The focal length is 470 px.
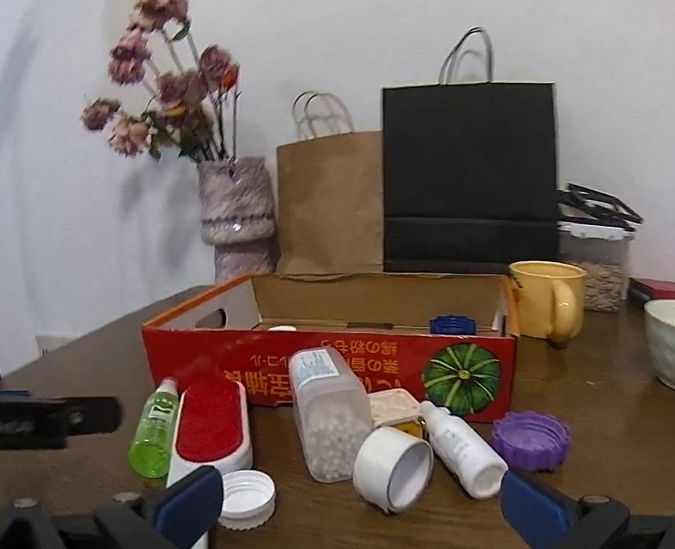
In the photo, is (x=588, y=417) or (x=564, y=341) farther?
(x=564, y=341)

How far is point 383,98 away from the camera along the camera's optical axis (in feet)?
2.194

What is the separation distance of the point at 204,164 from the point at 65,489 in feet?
1.988

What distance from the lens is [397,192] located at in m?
0.682

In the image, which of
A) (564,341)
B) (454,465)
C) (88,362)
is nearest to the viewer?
(454,465)

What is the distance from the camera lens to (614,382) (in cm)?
38.3

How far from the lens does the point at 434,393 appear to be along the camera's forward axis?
34.0 centimetres

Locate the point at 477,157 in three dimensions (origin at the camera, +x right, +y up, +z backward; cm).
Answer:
(19.1, 16.9, -62.5)

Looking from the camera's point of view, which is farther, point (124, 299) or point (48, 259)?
point (48, 259)

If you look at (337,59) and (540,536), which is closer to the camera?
(540,536)

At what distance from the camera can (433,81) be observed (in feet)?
2.387

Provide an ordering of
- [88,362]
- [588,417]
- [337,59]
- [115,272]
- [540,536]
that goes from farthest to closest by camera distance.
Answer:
1. [115,272]
2. [337,59]
3. [88,362]
4. [588,417]
5. [540,536]

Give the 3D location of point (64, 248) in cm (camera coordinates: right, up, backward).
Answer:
(-76.4, 10.5, -115.7)

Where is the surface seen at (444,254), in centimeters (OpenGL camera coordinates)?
(15.3, 3.2, -66.7)

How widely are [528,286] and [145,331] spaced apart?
16.23 inches

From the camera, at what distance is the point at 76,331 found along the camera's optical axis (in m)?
1.209

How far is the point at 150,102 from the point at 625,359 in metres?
1.005

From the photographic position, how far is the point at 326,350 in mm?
332

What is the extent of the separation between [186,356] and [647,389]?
0.429m

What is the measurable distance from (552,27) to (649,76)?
0.175 metres

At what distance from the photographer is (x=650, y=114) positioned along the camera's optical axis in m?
0.599

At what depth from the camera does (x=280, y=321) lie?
0.621 meters

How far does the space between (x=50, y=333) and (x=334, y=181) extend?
107.5 cm
